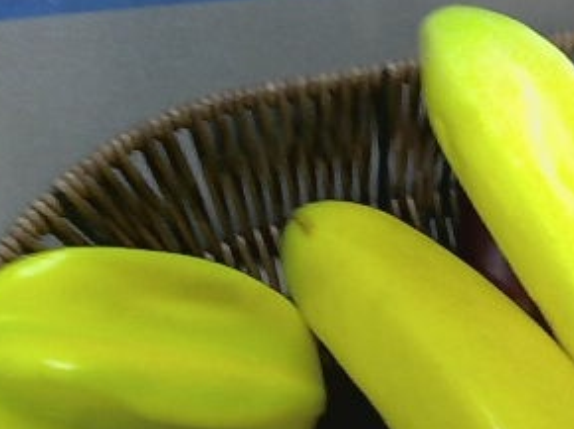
For this photo, is pixel (18,171) or pixel (16,269) closer to the camera?
Pixel (16,269).
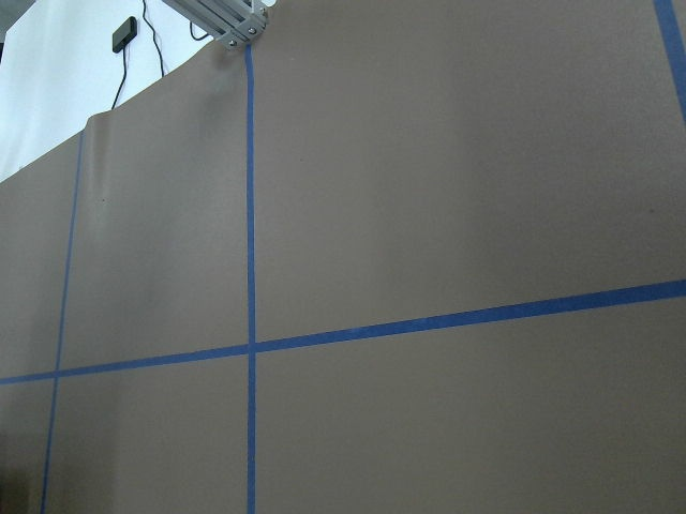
For this photo, is pixel (486,100) or pixel (129,203) closer to the camera?
Pixel (486,100).
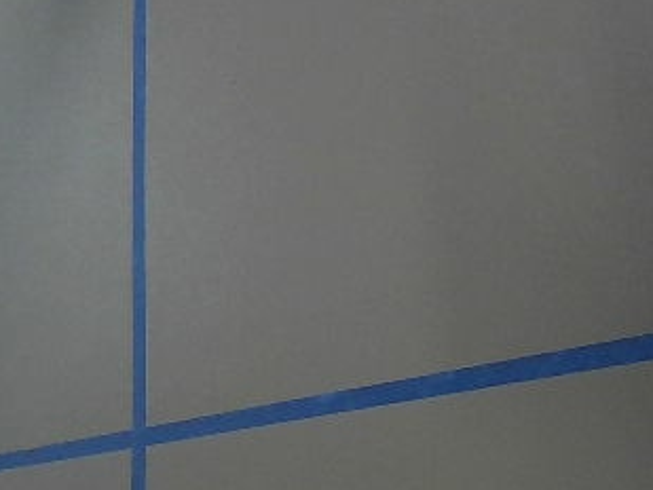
For this photo, is pixel (75,360) or pixel (535,326) closer to the camera?
Pixel (535,326).
